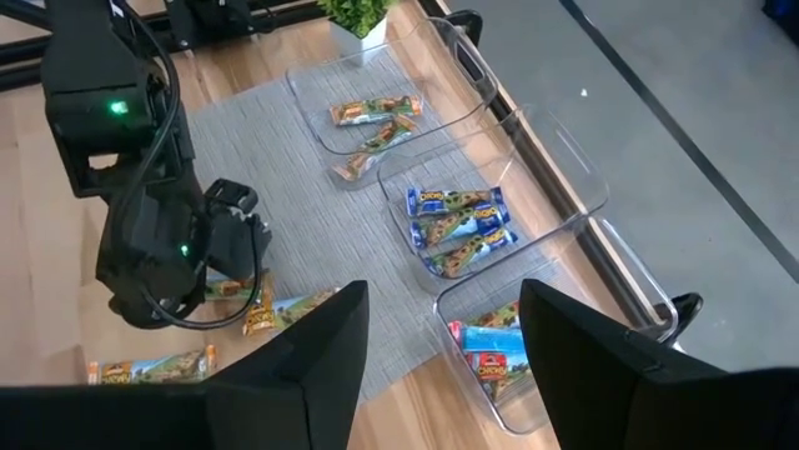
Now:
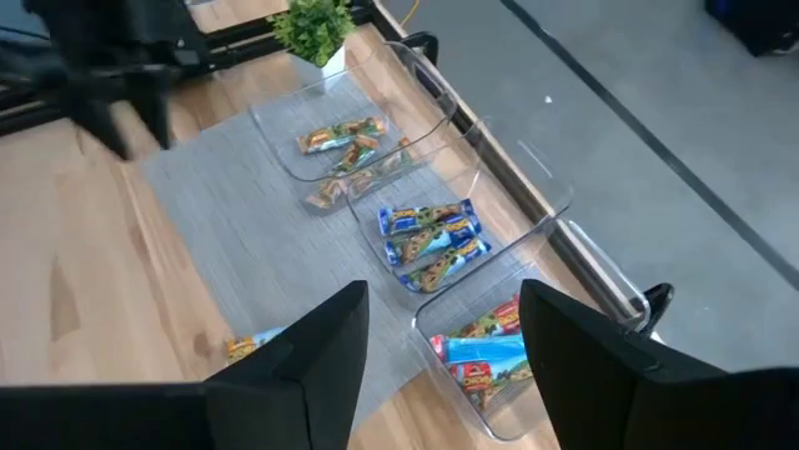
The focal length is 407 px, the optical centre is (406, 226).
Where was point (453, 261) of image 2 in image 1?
[478, 249]
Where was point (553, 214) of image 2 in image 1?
[585, 212]
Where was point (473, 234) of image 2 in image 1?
[501, 223]
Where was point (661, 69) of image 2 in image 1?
[707, 71]
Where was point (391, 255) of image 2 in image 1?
[415, 236]
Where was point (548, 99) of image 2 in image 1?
[584, 92]
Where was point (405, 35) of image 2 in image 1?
[448, 12]
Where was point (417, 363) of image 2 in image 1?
[433, 346]
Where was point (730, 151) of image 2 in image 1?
[771, 164]
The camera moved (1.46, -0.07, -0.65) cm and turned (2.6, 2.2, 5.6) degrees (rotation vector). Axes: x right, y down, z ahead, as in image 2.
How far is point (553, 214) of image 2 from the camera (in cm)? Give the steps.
Match in image 1: (585, 212)
Lens distortion: small
Without the rotation = (585, 212) rotated by (-2.6, -2.2, -5.6) degrees = (565, 214)
Shift in x = 565 - 553 = 12 px
Pixels from centre = 565 - 406 = 159 px
Depth = (focal length * move right - pixels from centre * move ahead) / shift = (407 * 1.46 - 159 * (-0.65)) / 12 = (594.22 - (-103.35)) / 12 = 697.57 / 12 = 58.1 cm
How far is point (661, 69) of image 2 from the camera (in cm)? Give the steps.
Match in image 1: (707, 71)
Lens distortion: small
Without the rotation = (707, 71) rotated by (-2.6, -2.2, -5.6) degrees = (664, 69)
Shift in x = 664 - 661 = 3 px, too small to triangulate
Depth: about 217.0 cm
